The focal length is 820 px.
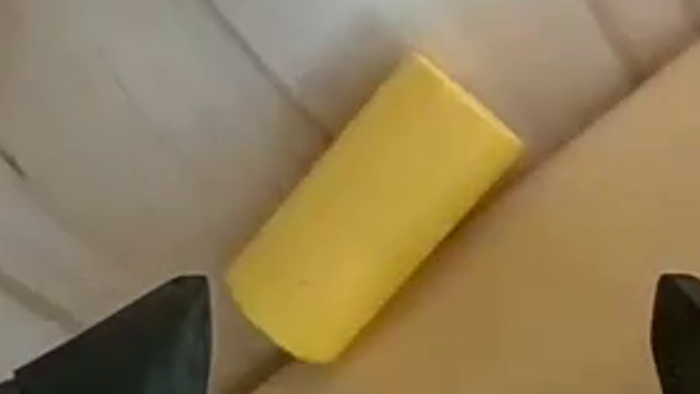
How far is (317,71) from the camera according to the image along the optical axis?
16.3cm

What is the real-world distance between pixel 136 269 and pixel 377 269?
0.175 ft

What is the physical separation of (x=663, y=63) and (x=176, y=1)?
4.38 inches

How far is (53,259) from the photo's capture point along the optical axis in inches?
6.59

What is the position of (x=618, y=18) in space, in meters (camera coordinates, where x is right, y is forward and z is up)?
(0.059, 0.178, 0.039)

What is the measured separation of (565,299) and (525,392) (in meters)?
0.019

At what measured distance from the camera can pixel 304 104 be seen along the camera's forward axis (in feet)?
0.544

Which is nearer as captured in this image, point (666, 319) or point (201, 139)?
point (666, 319)

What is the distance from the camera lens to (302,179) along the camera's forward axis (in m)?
0.175

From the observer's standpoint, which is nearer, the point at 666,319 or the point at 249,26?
the point at 666,319

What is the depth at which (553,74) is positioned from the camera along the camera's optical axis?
181mm

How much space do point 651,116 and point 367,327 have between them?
2.90 inches

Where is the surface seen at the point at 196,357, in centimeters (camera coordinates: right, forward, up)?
(-1.8, 9.8, -1.9)

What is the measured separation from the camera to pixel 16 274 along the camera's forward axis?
0.167 metres

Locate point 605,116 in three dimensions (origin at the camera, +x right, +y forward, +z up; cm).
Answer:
(5.7, 18.1, 1.8)

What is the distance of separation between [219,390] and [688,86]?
0.126m

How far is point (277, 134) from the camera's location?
0.168 m

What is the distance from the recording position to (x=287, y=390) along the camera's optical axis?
0.174 meters

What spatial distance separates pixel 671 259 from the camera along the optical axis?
13.7cm

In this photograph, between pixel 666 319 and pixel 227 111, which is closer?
pixel 666 319

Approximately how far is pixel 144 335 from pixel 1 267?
93mm
